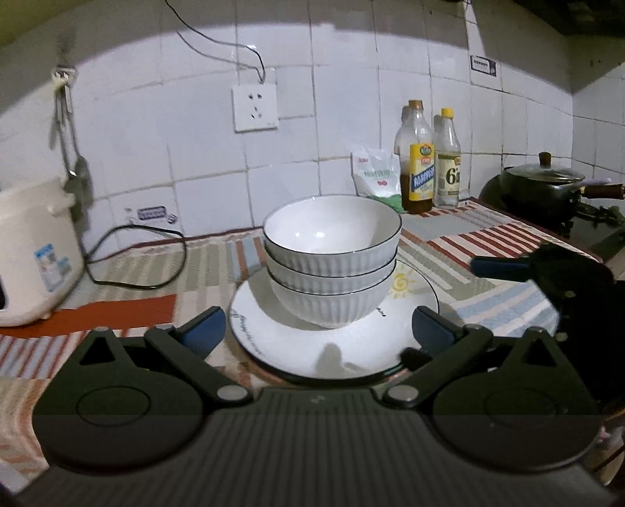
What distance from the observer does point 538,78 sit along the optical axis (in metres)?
0.698

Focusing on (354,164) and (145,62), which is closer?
(145,62)

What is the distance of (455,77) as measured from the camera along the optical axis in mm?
617

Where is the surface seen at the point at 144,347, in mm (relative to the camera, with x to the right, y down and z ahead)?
(-58, 37, 83)

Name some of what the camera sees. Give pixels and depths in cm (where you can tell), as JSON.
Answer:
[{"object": "white bag", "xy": [377, 178], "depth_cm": 62.5}, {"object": "lidded black pot", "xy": [543, 187], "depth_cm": 53.9}, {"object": "striped cloth", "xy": [129, 273], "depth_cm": 44.1}, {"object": "white rice cooker", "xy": [31, 250]}, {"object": "white plate", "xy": [274, 335], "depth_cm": 26.8}]

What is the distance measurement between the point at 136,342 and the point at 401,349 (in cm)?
22.1

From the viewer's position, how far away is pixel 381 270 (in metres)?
0.227

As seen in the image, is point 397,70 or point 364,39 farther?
point 397,70

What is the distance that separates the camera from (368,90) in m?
0.575

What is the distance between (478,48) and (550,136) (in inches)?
20.65

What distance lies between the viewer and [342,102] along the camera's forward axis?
570 mm

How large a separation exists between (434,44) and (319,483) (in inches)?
31.98

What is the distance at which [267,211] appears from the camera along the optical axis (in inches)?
23.98

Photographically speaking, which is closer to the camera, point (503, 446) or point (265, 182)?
point (503, 446)

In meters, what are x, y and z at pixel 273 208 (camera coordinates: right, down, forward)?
(-0.087, -0.068, 0.610)

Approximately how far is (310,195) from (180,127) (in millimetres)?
309

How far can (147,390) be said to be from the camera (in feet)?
0.176

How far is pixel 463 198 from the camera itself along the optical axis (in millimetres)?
757
